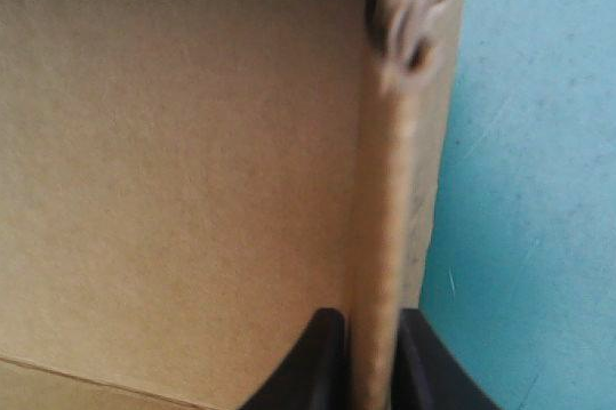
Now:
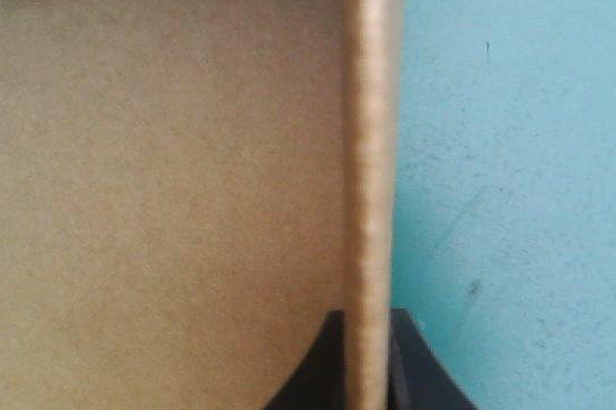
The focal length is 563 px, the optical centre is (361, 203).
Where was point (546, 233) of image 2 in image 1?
out of view
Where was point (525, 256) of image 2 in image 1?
out of view
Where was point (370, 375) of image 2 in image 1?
moved
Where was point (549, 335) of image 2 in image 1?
out of view
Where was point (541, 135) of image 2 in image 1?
out of view
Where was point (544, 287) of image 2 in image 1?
out of view
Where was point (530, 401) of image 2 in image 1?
out of view
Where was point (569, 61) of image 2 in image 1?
out of view
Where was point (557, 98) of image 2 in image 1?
out of view
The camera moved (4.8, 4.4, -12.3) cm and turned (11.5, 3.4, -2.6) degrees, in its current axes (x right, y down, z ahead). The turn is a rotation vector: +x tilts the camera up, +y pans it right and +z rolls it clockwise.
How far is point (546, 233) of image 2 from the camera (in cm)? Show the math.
In image 1: out of view, so can't triangulate
Depth by eye ≈ 31.7 cm
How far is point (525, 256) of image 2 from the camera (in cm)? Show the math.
In image 1: out of view, so can't triangulate
Depth by eye ≈ 31.6 cm
